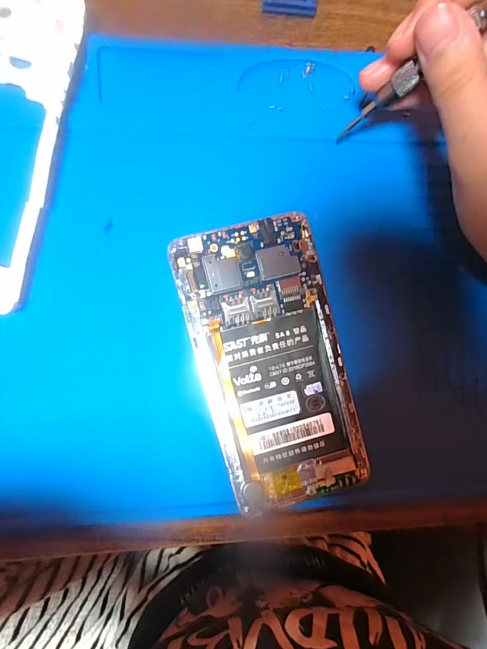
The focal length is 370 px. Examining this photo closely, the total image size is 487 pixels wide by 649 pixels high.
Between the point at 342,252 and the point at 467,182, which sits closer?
the point at 467,182

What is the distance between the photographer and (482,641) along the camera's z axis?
0.35 metres

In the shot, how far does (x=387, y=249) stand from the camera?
0.20 m

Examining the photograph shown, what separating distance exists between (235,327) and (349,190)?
95 millimetres

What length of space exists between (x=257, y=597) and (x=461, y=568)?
302mm

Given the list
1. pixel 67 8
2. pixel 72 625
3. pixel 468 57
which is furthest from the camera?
pixel 72 625

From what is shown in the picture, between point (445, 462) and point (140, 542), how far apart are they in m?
0.17

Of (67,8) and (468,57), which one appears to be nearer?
(468,57)

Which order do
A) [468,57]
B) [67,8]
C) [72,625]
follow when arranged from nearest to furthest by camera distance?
[468,57] < [67,8] < [72,625]

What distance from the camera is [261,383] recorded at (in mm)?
184

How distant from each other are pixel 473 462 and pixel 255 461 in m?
0.12

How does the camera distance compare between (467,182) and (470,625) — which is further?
(470,625)

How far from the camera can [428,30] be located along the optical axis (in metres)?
0.14

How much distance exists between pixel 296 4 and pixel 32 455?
10.05 inches

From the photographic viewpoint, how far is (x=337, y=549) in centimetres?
37.6

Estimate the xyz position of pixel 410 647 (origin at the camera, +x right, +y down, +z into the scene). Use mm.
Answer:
(83, 160, 162)

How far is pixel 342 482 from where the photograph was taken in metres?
0.18

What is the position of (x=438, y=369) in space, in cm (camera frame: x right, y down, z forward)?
(10.8, 2.6, 19.9)

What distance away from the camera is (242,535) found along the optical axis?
0.605ft

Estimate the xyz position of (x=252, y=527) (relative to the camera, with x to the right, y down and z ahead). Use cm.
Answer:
(0.5, 10.8, 18.5)

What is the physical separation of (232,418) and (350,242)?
111 mm

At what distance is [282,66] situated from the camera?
0.20m

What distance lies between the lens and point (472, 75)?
140 mm
